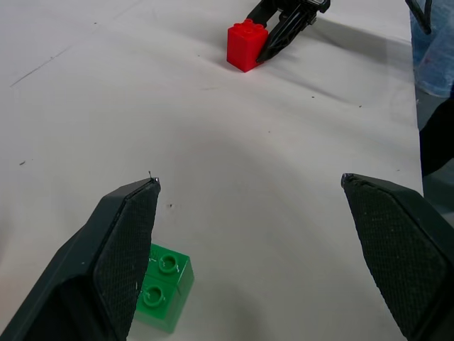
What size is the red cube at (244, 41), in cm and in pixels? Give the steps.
True span ≈ 4.9 cm
Edge pixels: (237, 66), (251, 20)
Span in the image = √((251 − 237)² + (66 − 20)²) = 48 px
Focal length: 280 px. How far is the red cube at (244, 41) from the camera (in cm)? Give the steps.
Distance from the camera = focal length × true span ÷ span in the image = 280 × 4.9 ÷ 48 = 28.6 cm
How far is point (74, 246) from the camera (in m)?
0.062
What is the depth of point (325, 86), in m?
0.307
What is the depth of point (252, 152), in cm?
24.2
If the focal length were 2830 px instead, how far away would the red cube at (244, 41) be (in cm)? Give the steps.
Distance from the camera = focal length × true span ÷ span in the image = 2830 × 4.9 ÷ 48 = 288.9 cm
